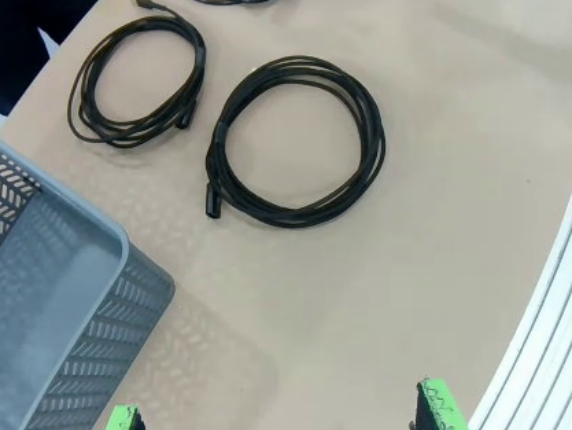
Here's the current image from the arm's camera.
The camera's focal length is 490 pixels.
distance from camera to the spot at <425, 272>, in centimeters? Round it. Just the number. 42
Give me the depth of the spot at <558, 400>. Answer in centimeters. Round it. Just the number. 50
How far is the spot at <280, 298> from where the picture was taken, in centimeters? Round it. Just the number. 43
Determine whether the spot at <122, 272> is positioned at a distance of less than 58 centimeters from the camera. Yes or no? yes
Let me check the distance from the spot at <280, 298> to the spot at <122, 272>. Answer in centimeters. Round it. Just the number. 15
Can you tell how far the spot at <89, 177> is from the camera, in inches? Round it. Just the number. 19
